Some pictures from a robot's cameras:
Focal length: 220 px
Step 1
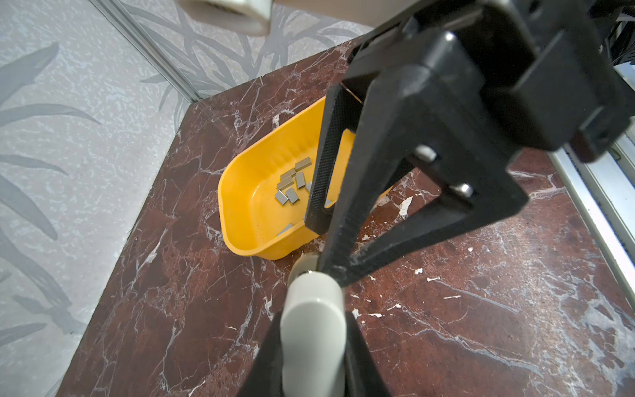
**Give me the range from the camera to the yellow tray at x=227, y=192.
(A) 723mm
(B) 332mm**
(B) 332mm

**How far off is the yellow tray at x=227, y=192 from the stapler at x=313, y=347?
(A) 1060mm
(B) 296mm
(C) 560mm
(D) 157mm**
(B) 296mm

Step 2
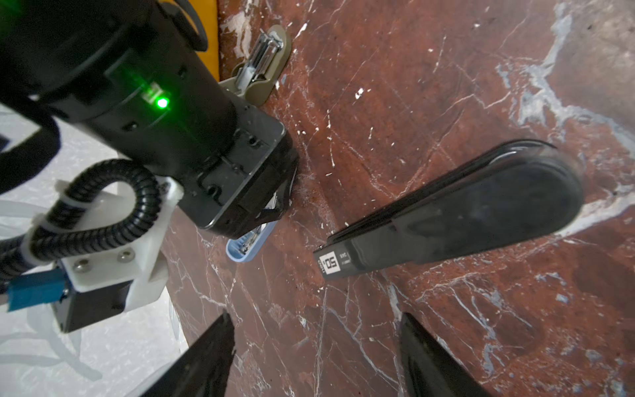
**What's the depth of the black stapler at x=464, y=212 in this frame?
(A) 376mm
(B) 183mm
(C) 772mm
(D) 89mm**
(D) 89mm

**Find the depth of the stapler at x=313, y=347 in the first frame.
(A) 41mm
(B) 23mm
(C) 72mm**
(C) 72mm

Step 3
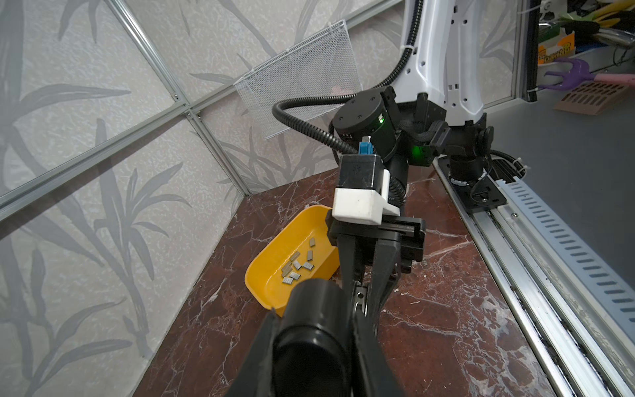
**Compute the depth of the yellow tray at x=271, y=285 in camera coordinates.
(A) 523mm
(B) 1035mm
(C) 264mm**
(A) 523mm

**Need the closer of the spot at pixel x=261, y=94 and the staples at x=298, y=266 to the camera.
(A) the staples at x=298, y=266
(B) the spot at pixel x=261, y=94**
(A) the staples at x=298, y=266

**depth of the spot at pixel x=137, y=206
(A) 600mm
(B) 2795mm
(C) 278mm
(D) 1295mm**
(A) 600mm

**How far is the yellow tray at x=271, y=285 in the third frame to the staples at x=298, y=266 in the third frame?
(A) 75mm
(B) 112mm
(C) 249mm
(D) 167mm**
(A) 75mm

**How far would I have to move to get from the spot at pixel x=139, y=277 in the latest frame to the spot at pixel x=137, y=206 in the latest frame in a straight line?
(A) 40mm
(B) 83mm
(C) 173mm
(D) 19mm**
(C) 173mm

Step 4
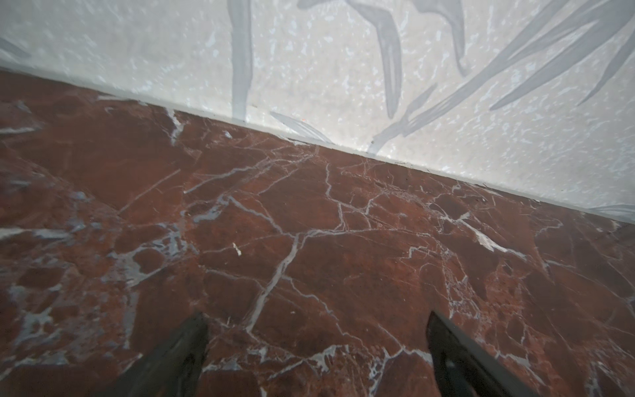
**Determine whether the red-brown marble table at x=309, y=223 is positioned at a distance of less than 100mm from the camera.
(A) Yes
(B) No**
(B) No

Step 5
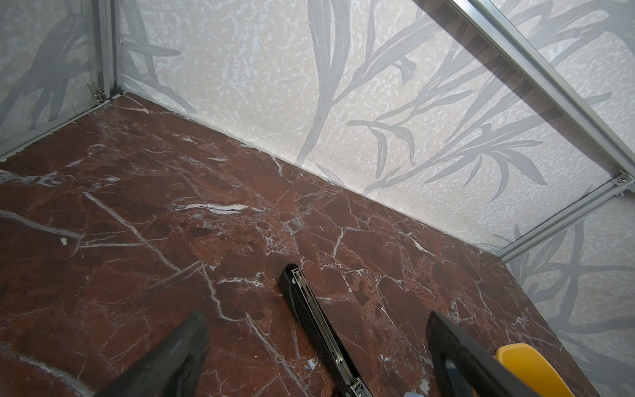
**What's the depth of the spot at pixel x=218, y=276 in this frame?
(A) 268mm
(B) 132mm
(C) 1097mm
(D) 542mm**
(A) 268mm

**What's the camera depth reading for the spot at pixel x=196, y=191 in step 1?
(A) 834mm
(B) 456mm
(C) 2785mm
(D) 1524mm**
(B) 456mm

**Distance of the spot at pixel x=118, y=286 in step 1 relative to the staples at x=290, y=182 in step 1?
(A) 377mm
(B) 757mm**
(A) 377mm

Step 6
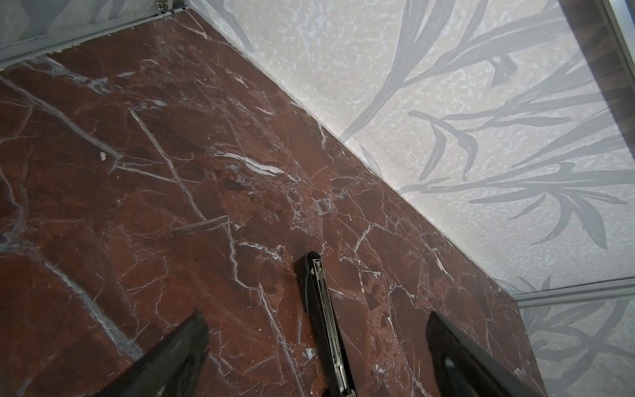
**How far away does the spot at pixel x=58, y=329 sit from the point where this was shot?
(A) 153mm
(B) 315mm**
(A) 153mm

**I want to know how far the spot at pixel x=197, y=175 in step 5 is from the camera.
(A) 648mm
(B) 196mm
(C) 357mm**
(C) 357mm

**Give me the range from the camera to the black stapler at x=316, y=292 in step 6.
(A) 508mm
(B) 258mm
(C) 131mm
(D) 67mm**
(B) 258mm

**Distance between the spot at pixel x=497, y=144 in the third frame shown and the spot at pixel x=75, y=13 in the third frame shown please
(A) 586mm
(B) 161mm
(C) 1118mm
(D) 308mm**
(C) 1118mm

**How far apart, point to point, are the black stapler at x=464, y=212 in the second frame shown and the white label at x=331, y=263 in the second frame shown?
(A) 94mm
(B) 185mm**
(A) 94mm

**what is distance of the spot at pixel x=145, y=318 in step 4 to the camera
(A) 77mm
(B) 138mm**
(B) 138mm

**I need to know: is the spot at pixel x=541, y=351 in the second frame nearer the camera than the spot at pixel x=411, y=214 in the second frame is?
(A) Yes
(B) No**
(B) No

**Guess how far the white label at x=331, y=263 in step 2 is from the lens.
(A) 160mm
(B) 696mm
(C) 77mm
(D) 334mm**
(A) 160mm

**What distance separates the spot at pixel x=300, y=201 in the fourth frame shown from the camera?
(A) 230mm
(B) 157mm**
(A) 230mm

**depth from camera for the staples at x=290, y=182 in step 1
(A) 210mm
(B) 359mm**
(B) 359mm

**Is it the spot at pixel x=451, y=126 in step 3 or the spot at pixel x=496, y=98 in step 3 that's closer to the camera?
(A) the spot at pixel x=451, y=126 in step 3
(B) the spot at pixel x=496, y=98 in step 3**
(A) the spot at pixel x=451, y=126 in step 3

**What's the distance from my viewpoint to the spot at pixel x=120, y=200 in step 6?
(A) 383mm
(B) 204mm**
(B) 204mm

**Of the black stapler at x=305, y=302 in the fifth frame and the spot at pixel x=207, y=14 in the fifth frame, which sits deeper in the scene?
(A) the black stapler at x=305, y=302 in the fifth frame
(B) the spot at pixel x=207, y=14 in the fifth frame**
(B) the spot at pixel x=207, y=14 in the fifth frame

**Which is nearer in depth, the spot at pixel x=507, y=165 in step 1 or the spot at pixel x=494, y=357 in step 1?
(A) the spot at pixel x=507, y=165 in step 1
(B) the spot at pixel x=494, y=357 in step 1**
(A) the spot at pixel x=507, y=165 in step 1

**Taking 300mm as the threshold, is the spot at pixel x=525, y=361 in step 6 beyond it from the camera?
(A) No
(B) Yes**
(B) Yes

